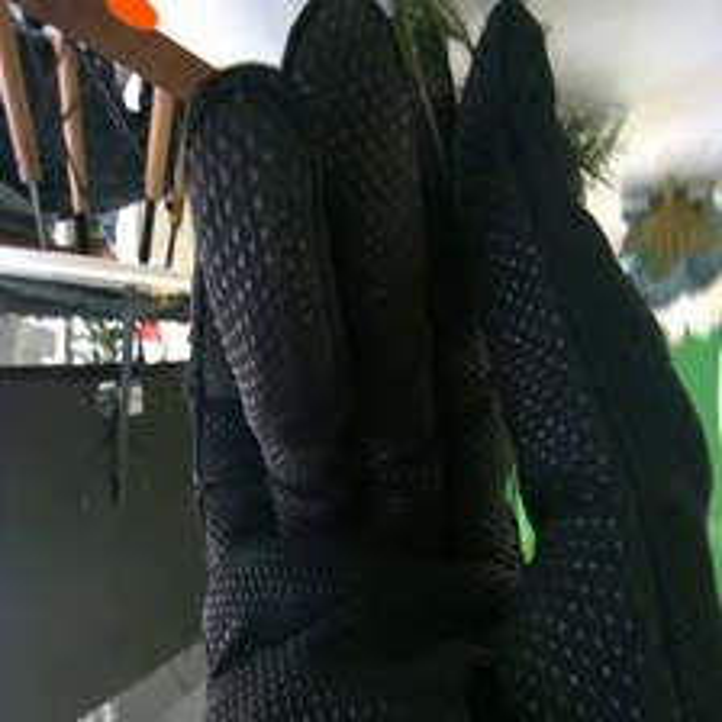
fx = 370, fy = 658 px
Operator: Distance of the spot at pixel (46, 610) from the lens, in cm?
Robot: 55.8 cm
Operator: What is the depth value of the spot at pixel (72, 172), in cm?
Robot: 78.7 cm
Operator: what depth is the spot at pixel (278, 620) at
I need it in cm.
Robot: 7.5 cm
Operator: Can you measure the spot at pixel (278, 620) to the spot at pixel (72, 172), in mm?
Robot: 979 mm
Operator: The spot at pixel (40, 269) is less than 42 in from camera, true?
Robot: Yes
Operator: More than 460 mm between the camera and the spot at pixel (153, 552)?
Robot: Yes
